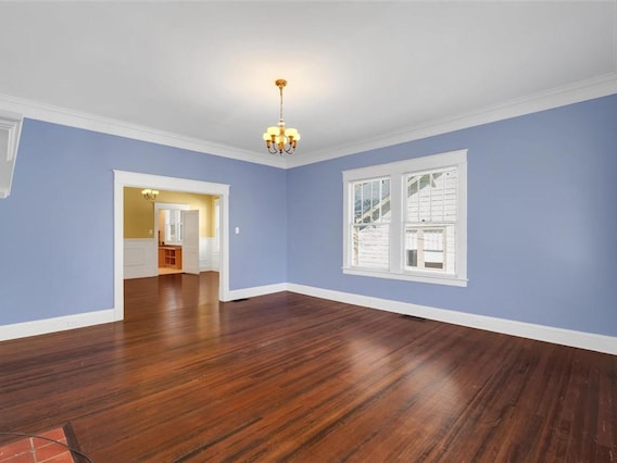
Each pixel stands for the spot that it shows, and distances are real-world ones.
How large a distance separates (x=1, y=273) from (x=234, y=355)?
2.95m

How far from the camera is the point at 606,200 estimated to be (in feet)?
11.3

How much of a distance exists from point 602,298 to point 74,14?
215 inches

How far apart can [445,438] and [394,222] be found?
3466 millimetres

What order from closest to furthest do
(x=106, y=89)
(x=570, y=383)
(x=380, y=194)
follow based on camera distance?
(x=570, y=383), (x=106, y=89), (x=380, y=194)

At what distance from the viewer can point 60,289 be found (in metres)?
3.94

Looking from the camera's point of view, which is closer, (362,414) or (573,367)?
(362,414)

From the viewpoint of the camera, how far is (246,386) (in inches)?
104

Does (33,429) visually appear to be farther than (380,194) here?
No

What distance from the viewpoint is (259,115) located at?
4235 mm

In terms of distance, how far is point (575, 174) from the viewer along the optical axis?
3.61m

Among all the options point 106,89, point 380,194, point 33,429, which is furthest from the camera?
point 380,194

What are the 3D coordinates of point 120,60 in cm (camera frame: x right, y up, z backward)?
(-174, 157, -282)

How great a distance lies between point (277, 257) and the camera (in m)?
6.62

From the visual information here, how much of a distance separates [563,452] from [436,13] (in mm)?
2984

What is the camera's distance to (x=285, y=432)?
80.5 inches

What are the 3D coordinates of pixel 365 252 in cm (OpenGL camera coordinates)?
(100, -38, -564)

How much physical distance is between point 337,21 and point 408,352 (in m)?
3.16

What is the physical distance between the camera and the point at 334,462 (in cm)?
178

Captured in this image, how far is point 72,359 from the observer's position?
3093 millimetres

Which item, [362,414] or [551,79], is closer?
[362,414]

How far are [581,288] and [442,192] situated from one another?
194 cm

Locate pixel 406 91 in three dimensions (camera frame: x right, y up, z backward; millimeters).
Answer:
(1103, 1578, -3622)
